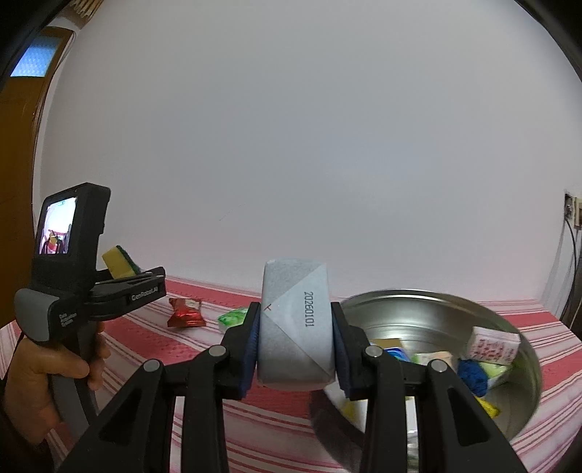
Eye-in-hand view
Prompt: how far is it the surface at (322, 383) to the surface at (280, 299)
Report lengths in centimeters.
Response: Straight line: 4.5 cm.

Prompt: Can you tell how far the surface at (242, 352) is from the camera? Report lengths in centimeters.
Response: I'd estimate 7.5 cm.

Prompt: Would the surface at (293, 379) be farther from the viewpoint than the surface at (280, 299)? True or false?
Response: False

Prompt: How far into the scene is the surface at (314, 354), counting from the camera? Report lengths in centimeters.
Response: It's about 8.8 cm away.

Prompt: Given 28 cm, is the surface at (316, 282) nearer the camera than that? True or false?
Response: True

